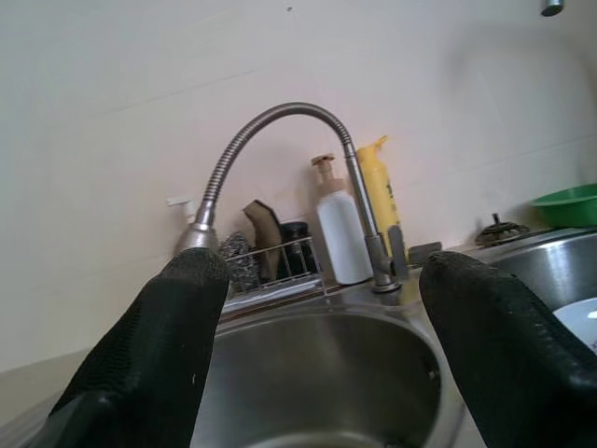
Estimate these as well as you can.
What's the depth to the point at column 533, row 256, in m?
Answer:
0.485 m
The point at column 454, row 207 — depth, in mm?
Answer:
591 mm
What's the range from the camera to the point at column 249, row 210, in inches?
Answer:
20.7 in
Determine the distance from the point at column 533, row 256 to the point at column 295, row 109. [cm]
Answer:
35.4 cm
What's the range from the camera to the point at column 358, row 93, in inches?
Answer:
22.8 in
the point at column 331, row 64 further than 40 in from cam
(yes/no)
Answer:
no
